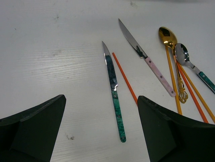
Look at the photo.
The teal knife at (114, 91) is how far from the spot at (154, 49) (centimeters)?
Roughly 15.1 cm in a straight line.

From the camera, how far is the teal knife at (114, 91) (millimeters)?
Roughly 299 mm from the viewpoint.

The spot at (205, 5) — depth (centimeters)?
Around 37.2 cm.

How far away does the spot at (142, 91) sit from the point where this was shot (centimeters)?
I'd estimate 31.3 cm.

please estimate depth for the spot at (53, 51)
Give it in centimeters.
Its depth is about 29.5 cm.

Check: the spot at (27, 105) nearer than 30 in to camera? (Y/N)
Y

